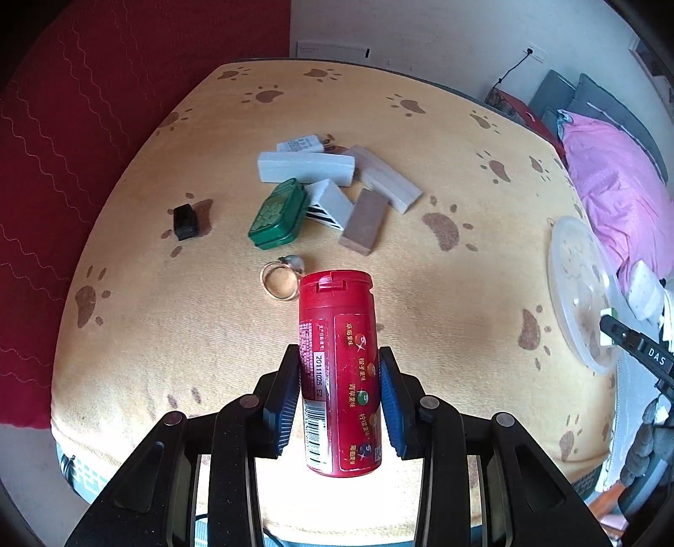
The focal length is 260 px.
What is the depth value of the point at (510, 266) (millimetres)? 243 mm
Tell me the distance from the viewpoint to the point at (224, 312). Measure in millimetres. 194 mm
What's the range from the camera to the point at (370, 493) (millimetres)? 156 mm
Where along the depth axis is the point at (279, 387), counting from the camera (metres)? 0.084 m
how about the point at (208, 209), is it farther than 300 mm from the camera no
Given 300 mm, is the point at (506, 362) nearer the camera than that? yes
